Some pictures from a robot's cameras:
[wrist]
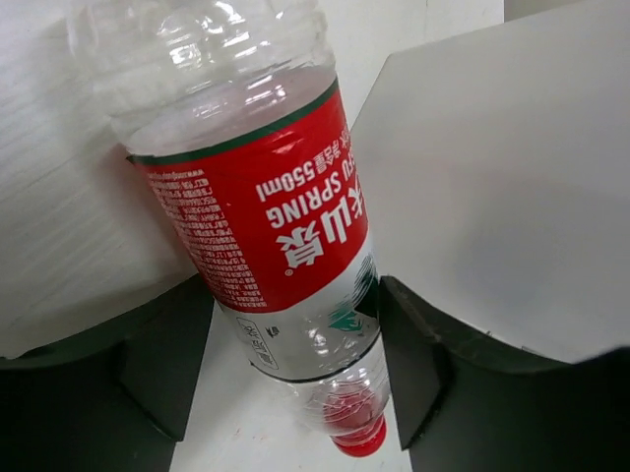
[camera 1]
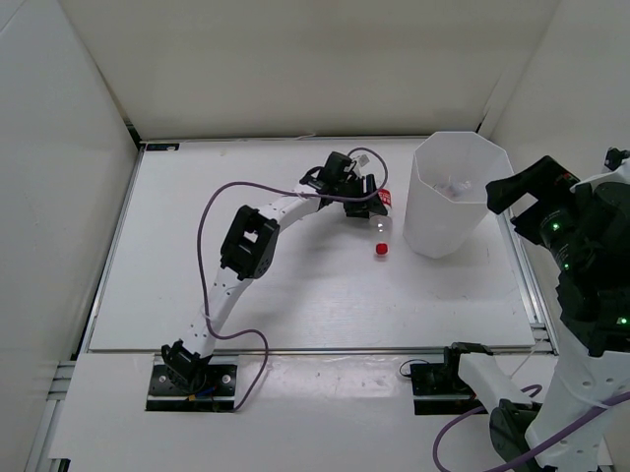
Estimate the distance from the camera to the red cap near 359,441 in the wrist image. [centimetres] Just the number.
19.0
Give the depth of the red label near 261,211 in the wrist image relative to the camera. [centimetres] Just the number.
9.2
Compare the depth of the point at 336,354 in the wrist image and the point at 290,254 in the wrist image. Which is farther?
point at 336,354 in the wrist image
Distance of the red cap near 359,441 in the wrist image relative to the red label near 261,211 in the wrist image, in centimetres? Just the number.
14.9
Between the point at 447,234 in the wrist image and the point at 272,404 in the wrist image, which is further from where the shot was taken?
point at 272,404 in the wrist image
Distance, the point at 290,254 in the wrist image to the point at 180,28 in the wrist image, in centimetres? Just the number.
5.7
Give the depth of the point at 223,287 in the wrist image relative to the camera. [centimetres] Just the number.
11.0
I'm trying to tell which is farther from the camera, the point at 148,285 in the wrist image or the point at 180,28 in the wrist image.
point at 148,285 in the wrist image
